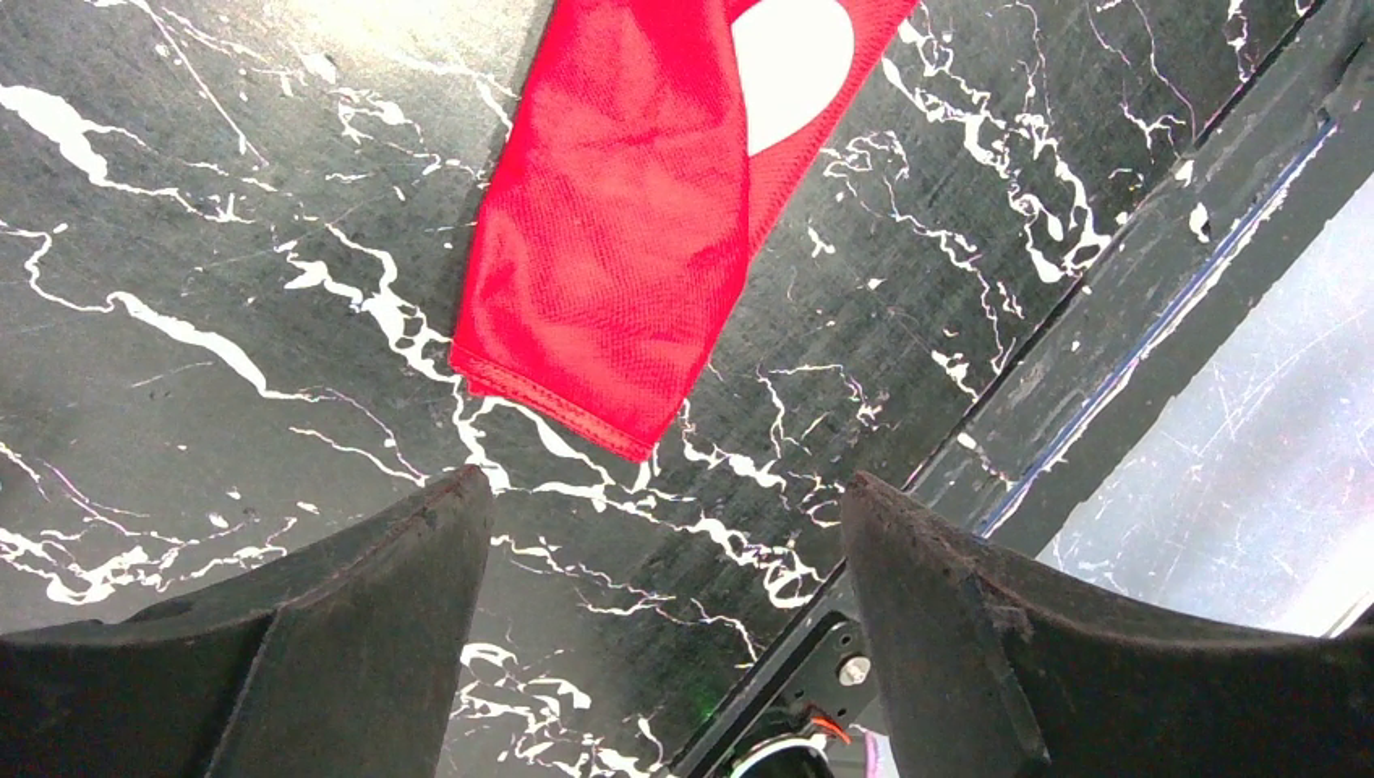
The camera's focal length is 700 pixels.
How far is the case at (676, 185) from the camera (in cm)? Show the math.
Actual size ≈ 9.8 cm
Endpoints: (521, 94), (766, 238)
Size in pixels = √((766 - 521)² + (238 - 94)²) = 284 px
Distance from the camera = focal length · actual size / size in pixels = 700 · 9.8 / 284 = 24.2 cm
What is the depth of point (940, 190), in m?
0.295
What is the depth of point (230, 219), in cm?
20.9
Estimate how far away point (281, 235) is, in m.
0.215
